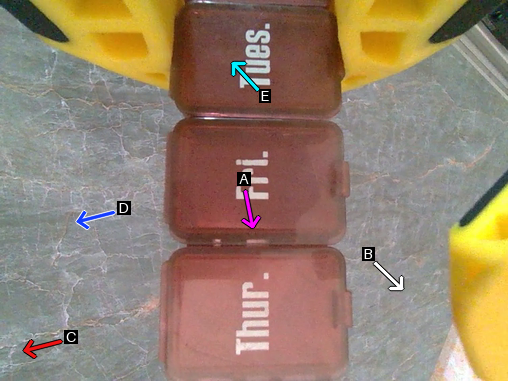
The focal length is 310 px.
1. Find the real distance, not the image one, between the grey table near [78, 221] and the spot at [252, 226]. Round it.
20 centimetres.
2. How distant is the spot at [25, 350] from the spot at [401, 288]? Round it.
44 centimetres.
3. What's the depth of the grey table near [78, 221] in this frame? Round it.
22 centimetres.
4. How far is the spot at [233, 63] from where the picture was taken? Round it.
7 centimetres.
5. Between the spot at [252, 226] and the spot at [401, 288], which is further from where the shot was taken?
The spot at [401, 288].
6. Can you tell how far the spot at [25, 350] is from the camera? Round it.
22 centimetres.
